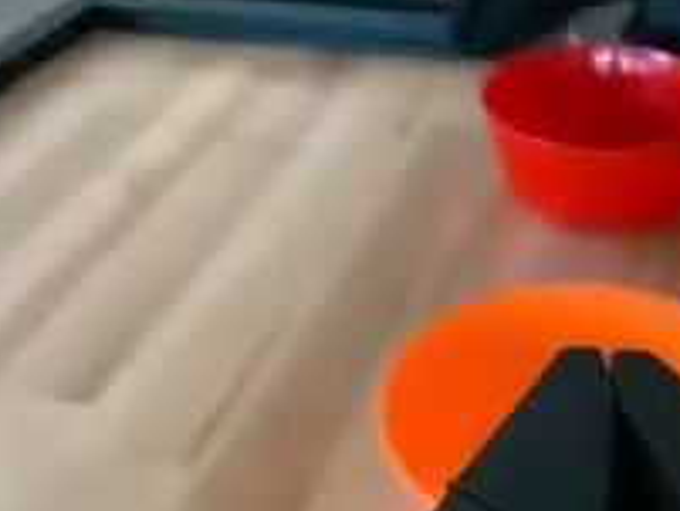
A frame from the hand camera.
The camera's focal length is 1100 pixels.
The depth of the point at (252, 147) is 58cm.
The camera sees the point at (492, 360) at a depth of 35cm.
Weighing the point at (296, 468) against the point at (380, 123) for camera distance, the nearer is the point at (296, 468).
